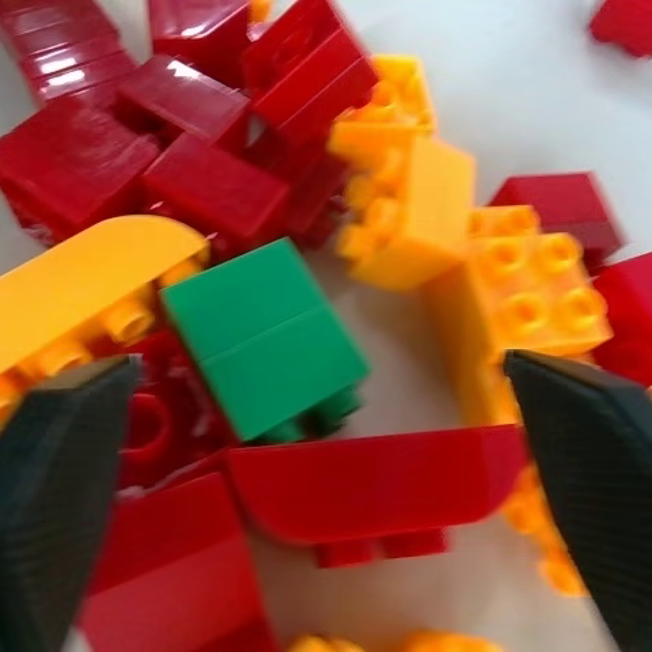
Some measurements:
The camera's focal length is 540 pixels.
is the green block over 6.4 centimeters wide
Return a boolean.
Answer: false
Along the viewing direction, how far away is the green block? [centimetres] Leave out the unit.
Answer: 11.3
